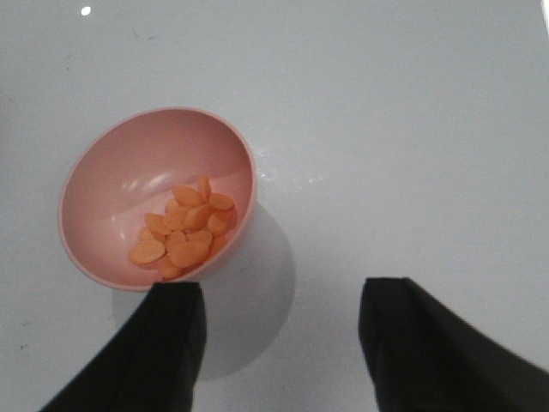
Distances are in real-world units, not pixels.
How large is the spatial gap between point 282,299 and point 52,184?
228 mm

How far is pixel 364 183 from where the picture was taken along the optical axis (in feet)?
1.063

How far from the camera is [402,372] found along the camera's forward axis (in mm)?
79

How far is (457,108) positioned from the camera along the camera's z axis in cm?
34.2

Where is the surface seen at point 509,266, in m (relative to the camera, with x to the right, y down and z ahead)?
(0.155, 0.047, 0.280)

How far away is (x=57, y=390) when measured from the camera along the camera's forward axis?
0.944 ft

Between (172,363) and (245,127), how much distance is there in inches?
11.81

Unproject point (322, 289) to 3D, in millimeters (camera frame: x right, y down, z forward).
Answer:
(35, 65, 292)

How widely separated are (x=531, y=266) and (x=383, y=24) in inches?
9.76

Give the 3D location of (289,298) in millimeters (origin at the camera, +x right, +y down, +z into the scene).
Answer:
(11, 71, 293)

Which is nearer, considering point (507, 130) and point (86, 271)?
point (86, 271)

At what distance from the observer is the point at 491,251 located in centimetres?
28.6

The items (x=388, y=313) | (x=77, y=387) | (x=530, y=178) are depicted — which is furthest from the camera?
(x=530, y=178)

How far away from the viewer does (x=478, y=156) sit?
0.320m

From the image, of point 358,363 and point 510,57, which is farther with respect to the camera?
point 510,57

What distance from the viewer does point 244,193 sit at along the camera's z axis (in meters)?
0.308

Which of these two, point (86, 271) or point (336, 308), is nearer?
point (86, 271)

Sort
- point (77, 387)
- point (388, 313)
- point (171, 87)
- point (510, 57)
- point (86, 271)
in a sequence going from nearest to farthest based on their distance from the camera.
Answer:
point (77, 387)
point (388, 313)
point (86, 271)
point (510, 57)
point (171, 87)

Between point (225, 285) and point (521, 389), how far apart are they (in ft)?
0.825

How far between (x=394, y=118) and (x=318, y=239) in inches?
4.83

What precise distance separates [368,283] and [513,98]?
0.992 feet

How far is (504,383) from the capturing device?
0.067 m

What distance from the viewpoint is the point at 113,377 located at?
0.076m
